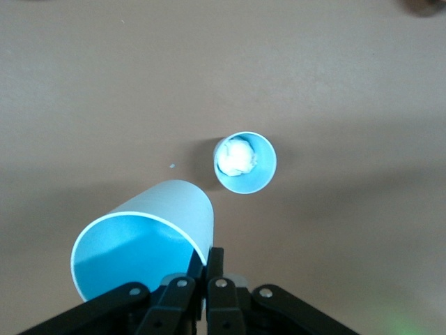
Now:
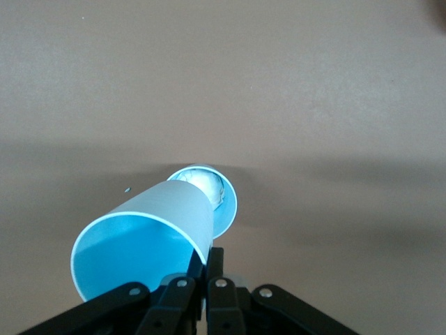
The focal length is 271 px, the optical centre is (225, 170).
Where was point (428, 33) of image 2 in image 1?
[395, 14]
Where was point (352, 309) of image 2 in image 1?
[360, 244]
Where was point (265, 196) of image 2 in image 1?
[285, 158]
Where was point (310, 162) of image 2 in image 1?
[317, 126]
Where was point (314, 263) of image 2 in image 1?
[328, 209]
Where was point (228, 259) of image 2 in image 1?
[260, 215]
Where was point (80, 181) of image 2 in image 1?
[131, 163]
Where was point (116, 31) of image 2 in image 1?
[152, 31]
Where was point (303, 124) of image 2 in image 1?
[309, 95]
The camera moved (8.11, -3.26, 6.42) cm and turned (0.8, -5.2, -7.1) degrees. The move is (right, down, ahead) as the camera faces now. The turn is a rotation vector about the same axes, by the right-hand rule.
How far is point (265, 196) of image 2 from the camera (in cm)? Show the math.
Same point in image 1: (285, 158)
Lens distortion: small
With the camera's turn undone = (285, 158) rotated by (-0.8, 5.2, 7.1) degrees = (312, 171)
Parallax in x = 312 - 265 = 47 px
Pixels from centre = 312 - 225 = 87 px
Depth = (focal length * move right - pixels from centre * move ahead) / parallax = (271 * 8.11 - 87 * 6.42) / 47 = (2197.81 - 558.54) / 47 = 1639.27 / 47 = 34.9 cm
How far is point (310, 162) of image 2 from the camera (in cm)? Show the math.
Same point in image 1: (317, 126)
Lens distortion: small
With the camera's turn undone = (317, 126) rotated by (-0.8, 5.2, 7.1) degrees = (350, 142)
Parallax in x = 350 - 310 = 40 px
Pixels from centre = 350 - 225 = 125 px
Depth = (focal length * move right - pixels from centre * move ahead) / parallax = (271 * 8.11 - 125 * 6.42) / 40 = (2197.81 - 802.5) / 40 = 1395.31 / 40 = 34.9 cm
